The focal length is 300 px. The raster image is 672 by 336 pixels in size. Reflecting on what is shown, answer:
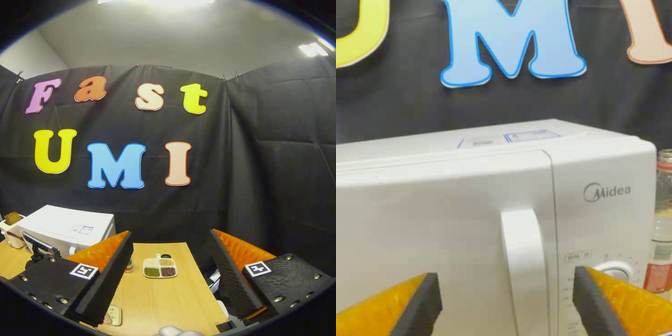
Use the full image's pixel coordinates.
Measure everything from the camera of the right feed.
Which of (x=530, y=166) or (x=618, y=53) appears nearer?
(x=530, y=166)

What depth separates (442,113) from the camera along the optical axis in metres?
0.662

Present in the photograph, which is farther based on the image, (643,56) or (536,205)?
(643,56)

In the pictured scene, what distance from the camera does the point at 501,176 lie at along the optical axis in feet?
0.639

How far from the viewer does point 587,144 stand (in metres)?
0.207

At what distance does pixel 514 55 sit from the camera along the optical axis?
26.45 inches

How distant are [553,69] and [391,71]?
1.329 ft

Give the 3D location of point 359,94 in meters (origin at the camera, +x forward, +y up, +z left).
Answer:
(0.604, 0.191, 0.344)

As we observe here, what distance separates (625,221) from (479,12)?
0.670 meters

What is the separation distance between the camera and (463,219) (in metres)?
0.200

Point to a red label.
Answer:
[661, 278]

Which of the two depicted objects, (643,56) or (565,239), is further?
(643,56)

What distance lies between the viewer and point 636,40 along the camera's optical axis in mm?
706

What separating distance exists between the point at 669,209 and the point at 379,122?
615 millimetres

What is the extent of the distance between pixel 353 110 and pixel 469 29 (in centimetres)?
36.1

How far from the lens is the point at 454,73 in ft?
2.131

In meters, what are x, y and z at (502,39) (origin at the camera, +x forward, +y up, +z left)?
(0.658, 0.363, 0.002)

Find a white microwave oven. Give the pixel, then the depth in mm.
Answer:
(357, 249), 197 mm

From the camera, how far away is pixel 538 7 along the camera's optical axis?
659 mm
